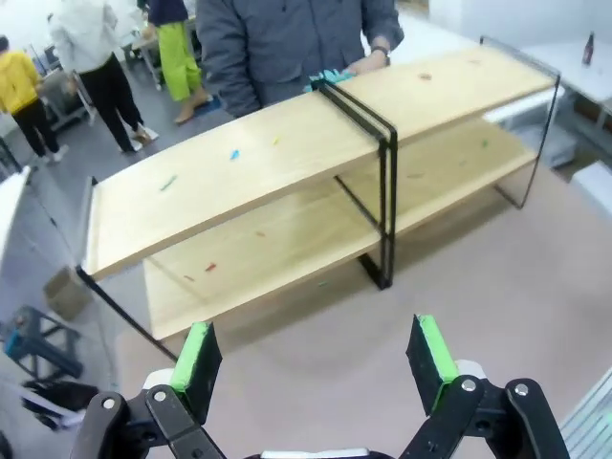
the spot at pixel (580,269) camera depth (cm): 60
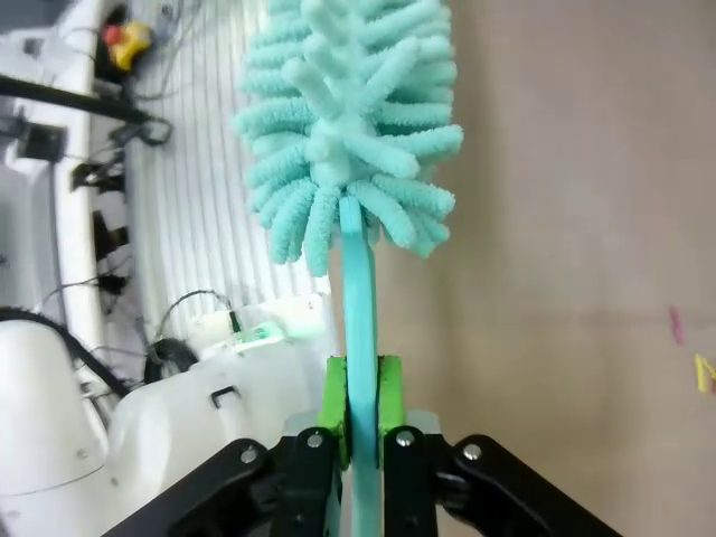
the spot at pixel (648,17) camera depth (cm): 21
